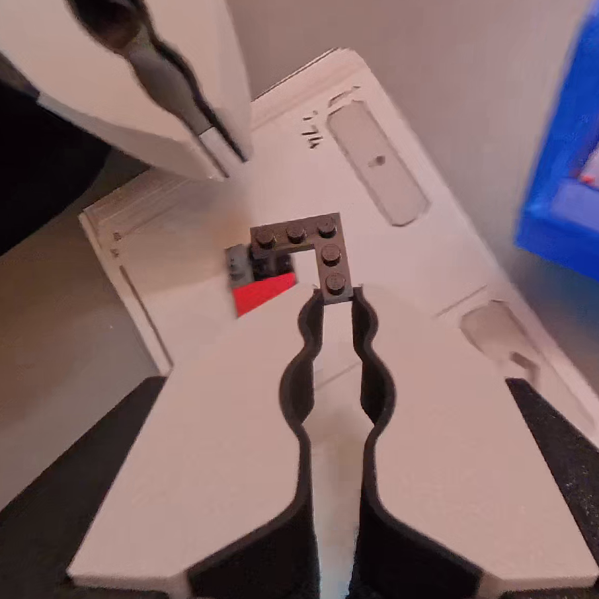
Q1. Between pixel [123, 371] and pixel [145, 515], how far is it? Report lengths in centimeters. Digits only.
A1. 15.0

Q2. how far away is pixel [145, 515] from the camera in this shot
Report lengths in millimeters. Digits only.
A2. 71

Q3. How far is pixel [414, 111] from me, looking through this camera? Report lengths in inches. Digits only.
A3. 8.3

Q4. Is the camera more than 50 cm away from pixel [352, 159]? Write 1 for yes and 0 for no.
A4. 0

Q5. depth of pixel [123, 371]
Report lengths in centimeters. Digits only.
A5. 21.4

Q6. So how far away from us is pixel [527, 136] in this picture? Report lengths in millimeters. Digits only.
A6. 197

